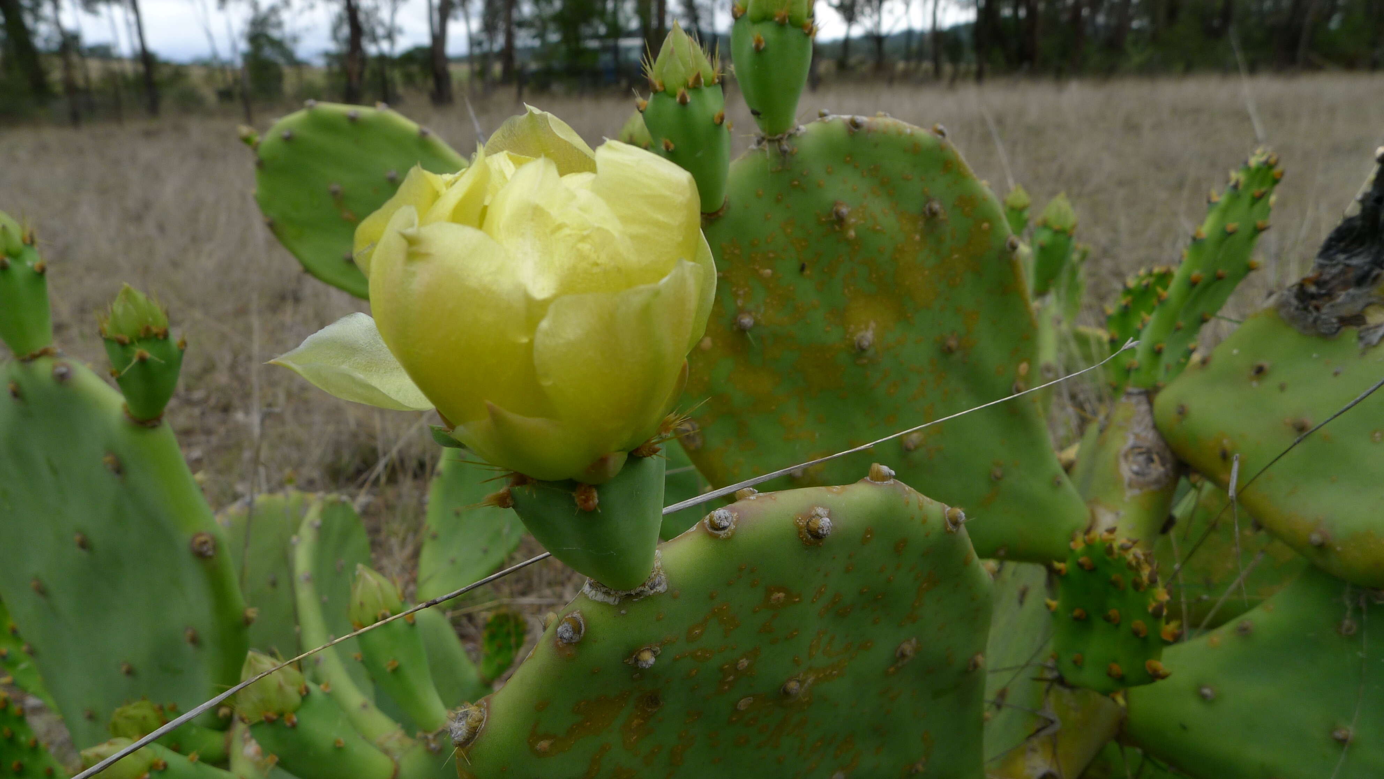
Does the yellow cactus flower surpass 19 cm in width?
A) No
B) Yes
A
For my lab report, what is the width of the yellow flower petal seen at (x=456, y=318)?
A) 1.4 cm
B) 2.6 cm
B
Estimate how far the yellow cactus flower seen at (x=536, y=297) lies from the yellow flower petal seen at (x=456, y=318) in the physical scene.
1.5 cm
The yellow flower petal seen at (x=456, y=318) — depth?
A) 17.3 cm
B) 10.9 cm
A
